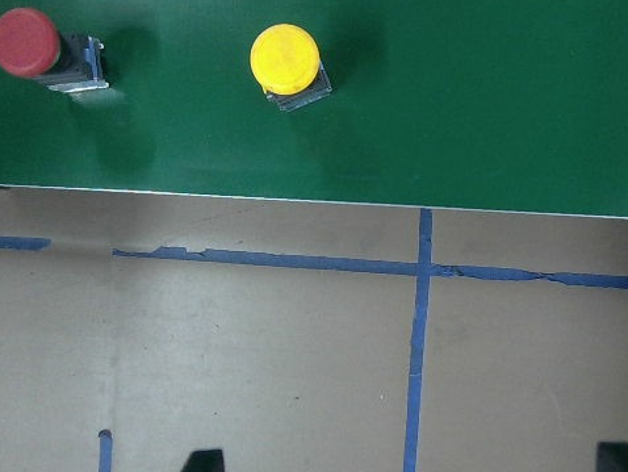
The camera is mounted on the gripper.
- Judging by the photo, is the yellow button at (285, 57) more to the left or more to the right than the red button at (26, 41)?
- right
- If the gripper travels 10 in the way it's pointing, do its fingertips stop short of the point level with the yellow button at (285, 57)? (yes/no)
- no
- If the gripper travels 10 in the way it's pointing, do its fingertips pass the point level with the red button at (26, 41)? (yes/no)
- yes
